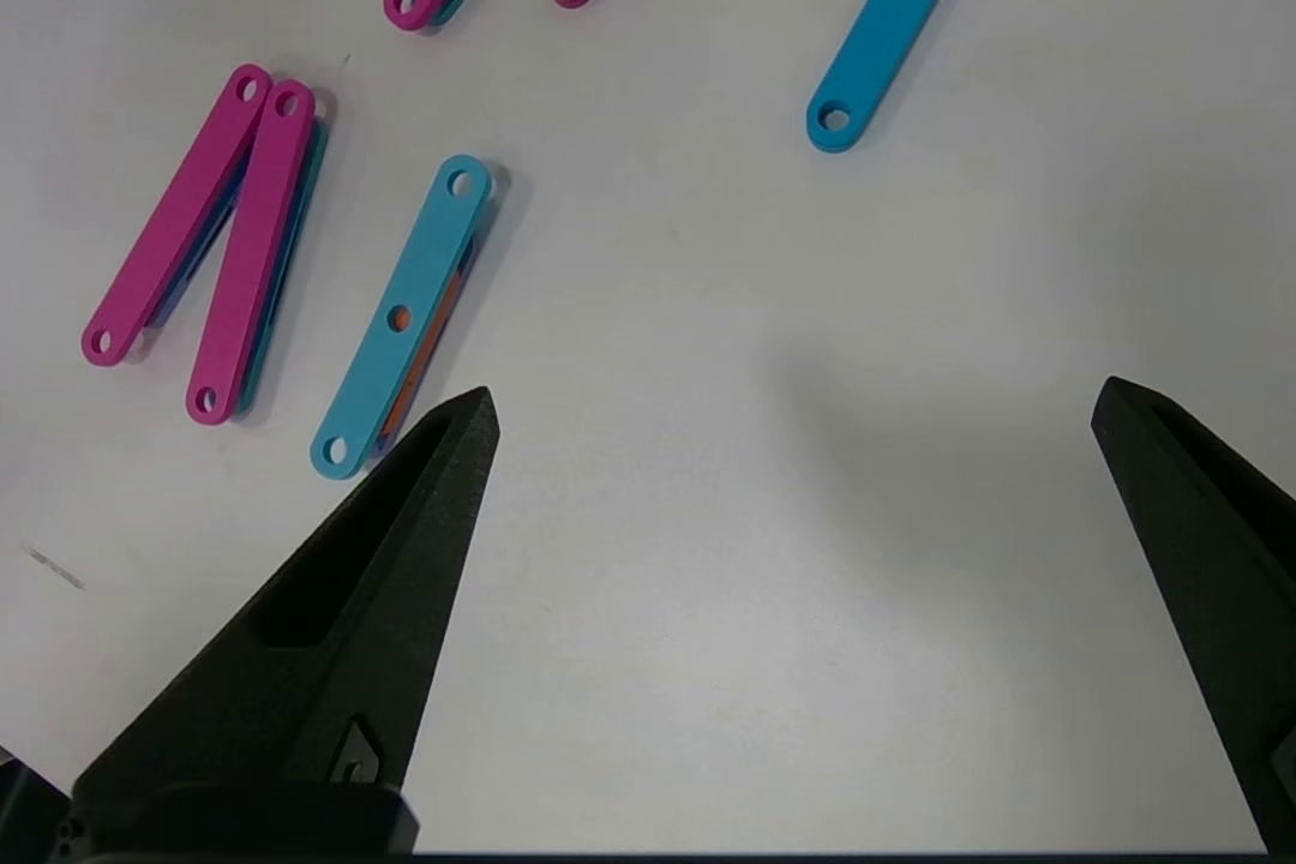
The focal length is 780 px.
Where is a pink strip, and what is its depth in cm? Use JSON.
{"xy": [215, 154], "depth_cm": 28.8}
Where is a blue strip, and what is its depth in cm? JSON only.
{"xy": [876, 43], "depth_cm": 23.5}
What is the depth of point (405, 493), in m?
0.096
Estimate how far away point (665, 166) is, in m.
0.257
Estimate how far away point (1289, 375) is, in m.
0.208
